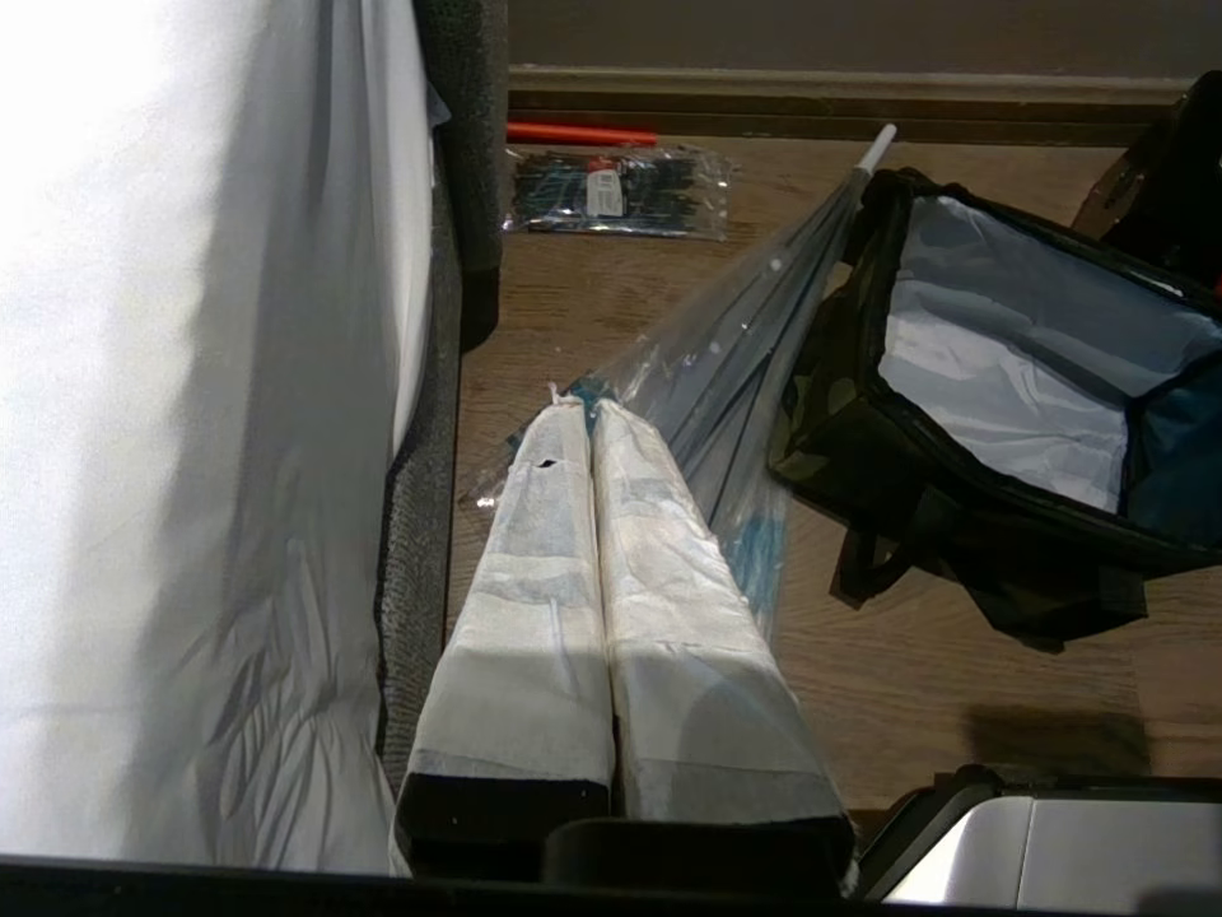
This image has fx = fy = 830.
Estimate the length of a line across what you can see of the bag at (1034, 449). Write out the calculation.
Real size ~ 29.3 cm
Opposite edges: (976, 600), (1112, 249)
Size in pixels = sqrt((1112 - 976)**2 + (600 - 249)**2) = 376 px
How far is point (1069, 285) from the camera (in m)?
0.66
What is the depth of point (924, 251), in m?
0.70
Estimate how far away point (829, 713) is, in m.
0.67
